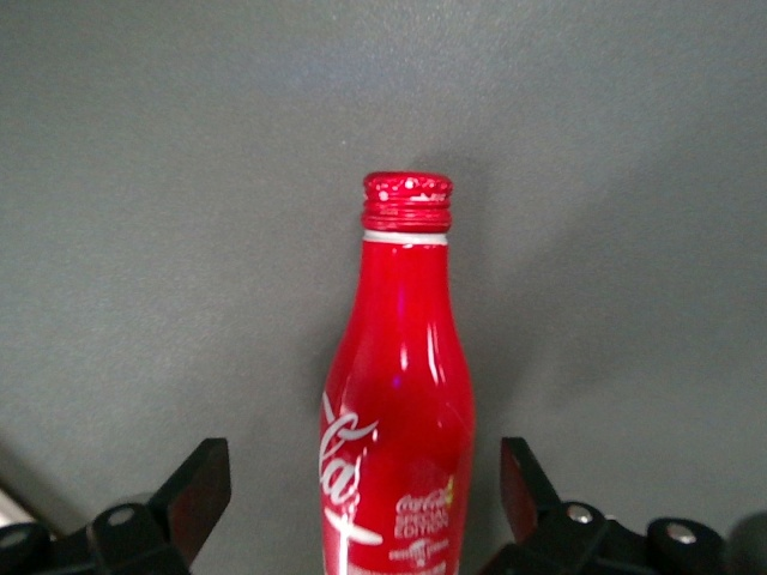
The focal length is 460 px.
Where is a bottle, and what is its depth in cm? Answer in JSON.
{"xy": [398, 398], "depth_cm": 12.4}
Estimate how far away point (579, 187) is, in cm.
17.0
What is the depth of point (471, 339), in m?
0.179
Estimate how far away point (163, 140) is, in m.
0.167
